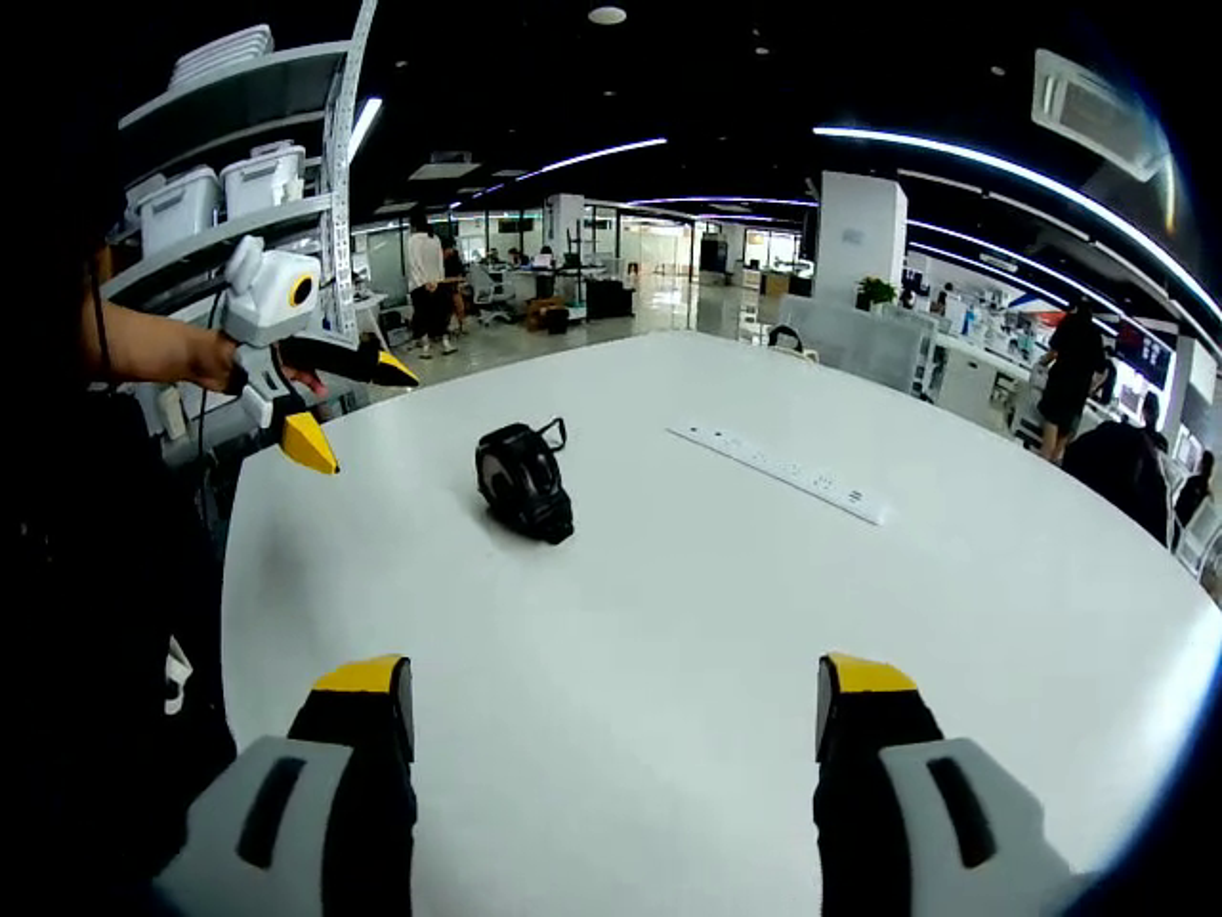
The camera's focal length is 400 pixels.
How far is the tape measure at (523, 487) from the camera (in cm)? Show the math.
Actual size ≈ 9.6 cm
Endpoints: (518, 422), (527, 535)
Size in pixels = sqrt((527 - 518)^2 + (535 - 422)^2) = 113 px
Distance from the camera = focal length * actual size / size in pixels = 400 * 9.6 / 113 = 34.0 cm
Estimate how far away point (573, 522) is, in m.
0.366
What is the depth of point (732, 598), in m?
0.286
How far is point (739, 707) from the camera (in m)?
0.207
